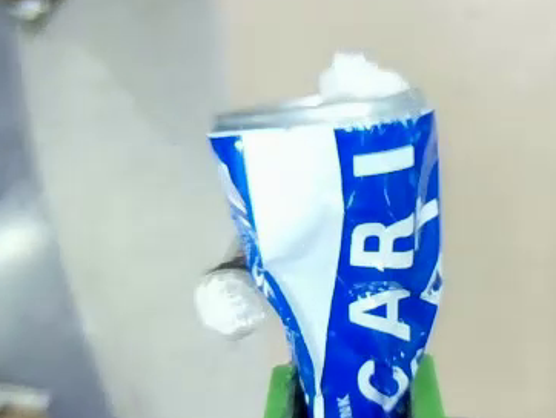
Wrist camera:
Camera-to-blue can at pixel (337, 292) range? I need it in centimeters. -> Depth: 11 cm.
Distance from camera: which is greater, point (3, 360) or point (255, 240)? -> I think point (3, 360).
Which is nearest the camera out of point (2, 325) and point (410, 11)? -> Pretty sure it's point (410, 11).
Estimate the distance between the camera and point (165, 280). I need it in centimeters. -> 159 cm, roughly.
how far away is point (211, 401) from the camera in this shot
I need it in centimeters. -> Approximately 167 cm.
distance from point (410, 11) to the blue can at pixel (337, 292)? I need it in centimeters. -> They're about 31 cm apart.
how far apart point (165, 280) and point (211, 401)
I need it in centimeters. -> Straight line: 42 cm.
